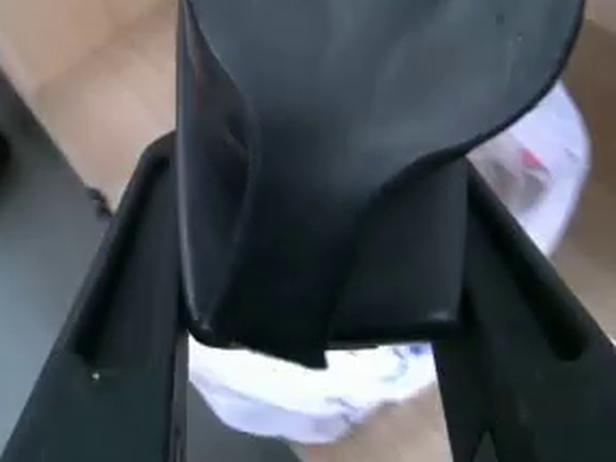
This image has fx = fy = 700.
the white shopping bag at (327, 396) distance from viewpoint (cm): 44
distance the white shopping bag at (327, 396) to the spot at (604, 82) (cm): 42
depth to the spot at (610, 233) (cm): 58
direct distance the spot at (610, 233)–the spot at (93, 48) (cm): 63
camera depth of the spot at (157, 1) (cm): 88
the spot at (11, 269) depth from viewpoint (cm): 155
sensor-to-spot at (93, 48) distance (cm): 86
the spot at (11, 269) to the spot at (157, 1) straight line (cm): 91
